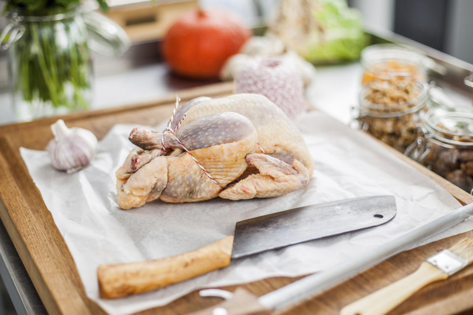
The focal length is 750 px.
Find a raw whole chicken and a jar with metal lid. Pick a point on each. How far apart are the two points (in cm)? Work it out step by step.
Raw whole chicken: at (218, 154), depth ≈ 88.6 cm
Jar with metal lid: at (392, 110), depth ≈ 105.3 cm
Offset in the image plane ≈ 24.8 cm
Depth offset = 105.3 − 88.6 = 16.7 cm
Distance = √(offset in the image plane² + depth offset²) = √(24.8² + 16.7²) = 29.9 cm
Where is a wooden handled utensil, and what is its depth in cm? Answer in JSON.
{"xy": [247, 242], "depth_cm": 83.5}
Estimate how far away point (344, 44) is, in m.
1.423
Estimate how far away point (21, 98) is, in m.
1.200
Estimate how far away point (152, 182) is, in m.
0.880
